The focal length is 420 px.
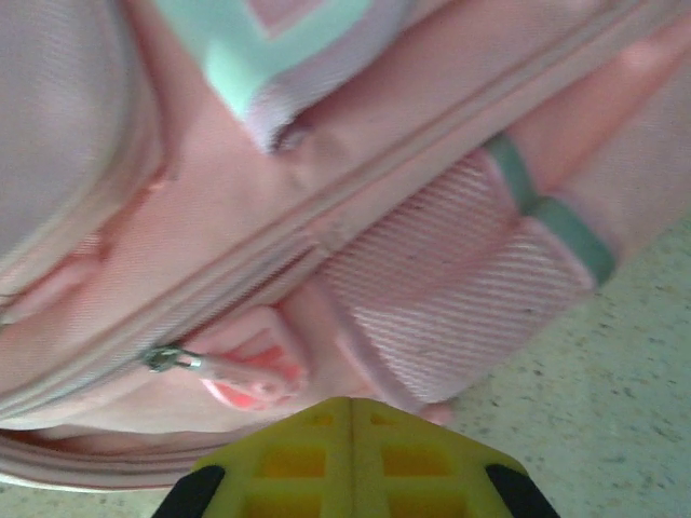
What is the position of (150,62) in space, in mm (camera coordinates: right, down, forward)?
(-59, -60, 125)

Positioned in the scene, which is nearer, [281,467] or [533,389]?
[281,467]

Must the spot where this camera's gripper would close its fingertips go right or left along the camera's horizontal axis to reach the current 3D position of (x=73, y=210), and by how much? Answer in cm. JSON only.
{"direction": "left", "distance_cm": 7.7}

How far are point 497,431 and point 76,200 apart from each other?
0.178 meters

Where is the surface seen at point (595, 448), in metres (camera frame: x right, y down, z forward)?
(0.103, 0.076, 0.173)

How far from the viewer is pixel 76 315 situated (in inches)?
5.35

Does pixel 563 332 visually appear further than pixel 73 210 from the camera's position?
Yes

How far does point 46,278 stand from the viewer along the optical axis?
0.129m

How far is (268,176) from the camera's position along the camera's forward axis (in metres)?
0.127

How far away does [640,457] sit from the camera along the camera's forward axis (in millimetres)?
169

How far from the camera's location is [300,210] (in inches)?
5.08

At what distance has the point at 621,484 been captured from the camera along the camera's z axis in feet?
0.556

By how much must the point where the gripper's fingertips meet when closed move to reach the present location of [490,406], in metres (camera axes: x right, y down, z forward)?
(0.061, 0.027, 0.089)

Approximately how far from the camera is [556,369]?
17.9 cm

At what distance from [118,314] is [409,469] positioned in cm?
10.7

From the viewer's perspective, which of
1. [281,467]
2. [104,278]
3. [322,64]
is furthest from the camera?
[104,278]

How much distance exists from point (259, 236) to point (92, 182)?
0.157 ft

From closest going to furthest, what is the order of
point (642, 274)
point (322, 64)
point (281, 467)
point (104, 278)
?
point (281, 467) → point (322, 64) → point (104, 278) → point (642, 274)

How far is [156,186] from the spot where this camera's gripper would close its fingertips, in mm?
93

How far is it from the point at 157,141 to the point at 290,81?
1.88 inches

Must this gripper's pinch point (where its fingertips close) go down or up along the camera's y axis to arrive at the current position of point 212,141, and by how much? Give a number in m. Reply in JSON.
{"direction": "up", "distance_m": 0.072}

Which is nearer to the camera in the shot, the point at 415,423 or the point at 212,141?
the point at 415,423

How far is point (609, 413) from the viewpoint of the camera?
0.173m

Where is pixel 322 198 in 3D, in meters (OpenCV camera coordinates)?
(-0.008, -0.020, 0.128)

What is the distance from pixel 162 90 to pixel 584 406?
19.8 centimetres

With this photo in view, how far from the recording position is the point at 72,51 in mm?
118

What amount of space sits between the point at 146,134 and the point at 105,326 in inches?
2.47
